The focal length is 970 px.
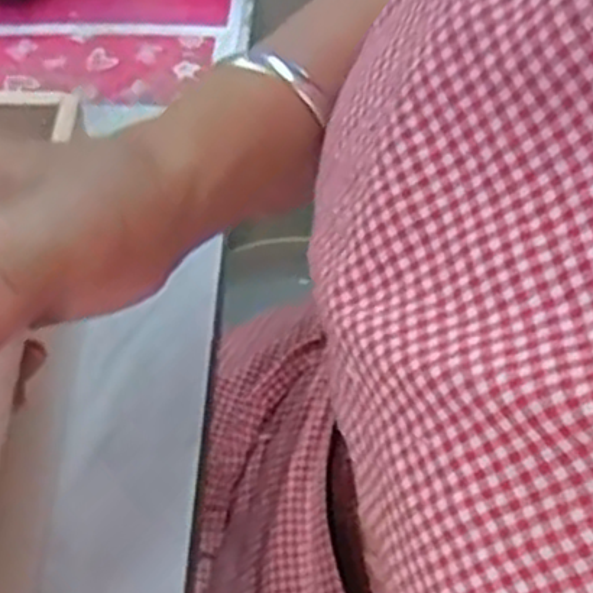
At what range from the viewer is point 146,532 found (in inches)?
15.19

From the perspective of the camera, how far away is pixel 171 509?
15.52 inches

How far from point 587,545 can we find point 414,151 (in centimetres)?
12.6

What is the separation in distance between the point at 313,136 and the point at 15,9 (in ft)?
1.163

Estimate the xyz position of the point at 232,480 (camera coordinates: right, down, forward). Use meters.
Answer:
(-0.033, 0.091, 0.479)

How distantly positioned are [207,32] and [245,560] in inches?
13.15

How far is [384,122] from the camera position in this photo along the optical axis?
27.5 centimetres

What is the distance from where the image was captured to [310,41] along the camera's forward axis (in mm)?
354

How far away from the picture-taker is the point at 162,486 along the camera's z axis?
40.2 cm

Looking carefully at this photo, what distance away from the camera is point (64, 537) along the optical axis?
385 mm

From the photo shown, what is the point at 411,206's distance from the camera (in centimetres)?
26.9

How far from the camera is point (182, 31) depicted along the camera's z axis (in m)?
0.607

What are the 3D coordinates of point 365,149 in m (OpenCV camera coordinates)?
(0.018, -0.041, 0.280)

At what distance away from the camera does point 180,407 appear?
1.409ft

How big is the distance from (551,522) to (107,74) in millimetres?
462

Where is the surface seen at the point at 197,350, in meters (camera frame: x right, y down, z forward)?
(-0.047, 0.025, 0.451)
